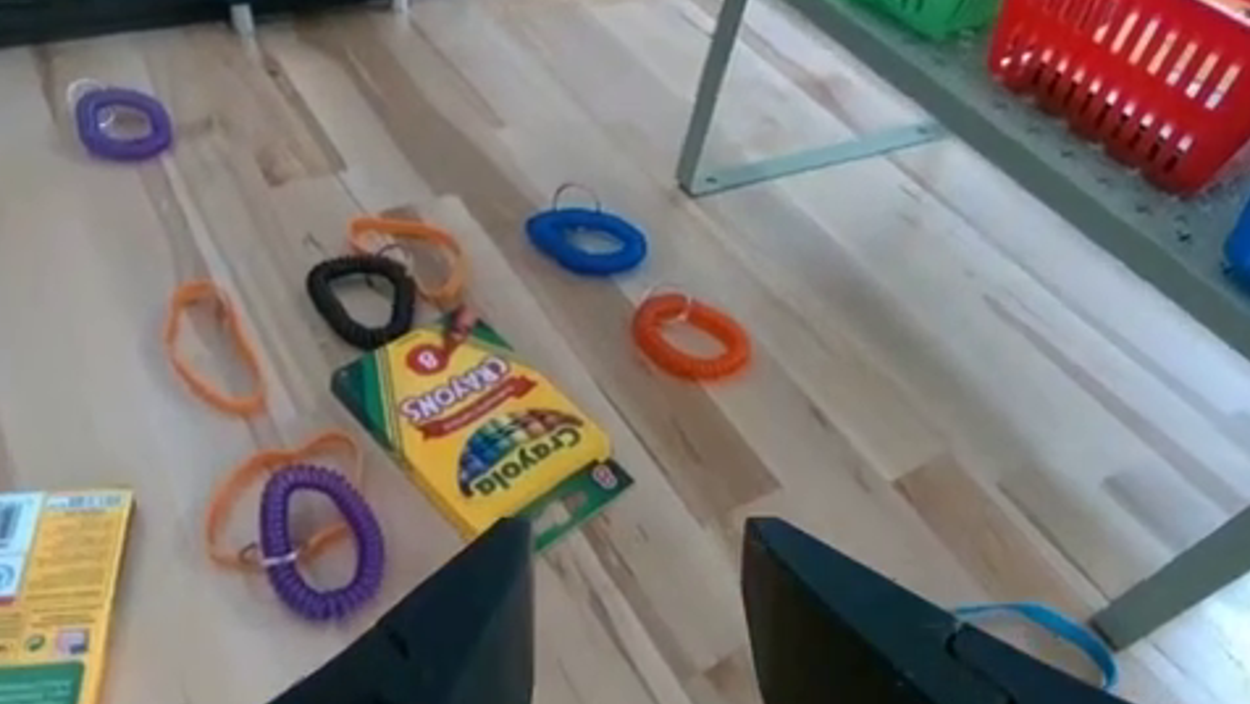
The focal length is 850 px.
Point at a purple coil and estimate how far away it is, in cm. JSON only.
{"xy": [321, 602], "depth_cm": 28.9}
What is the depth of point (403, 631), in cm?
7.3
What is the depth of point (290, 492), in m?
0.308
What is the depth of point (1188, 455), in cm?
39.4
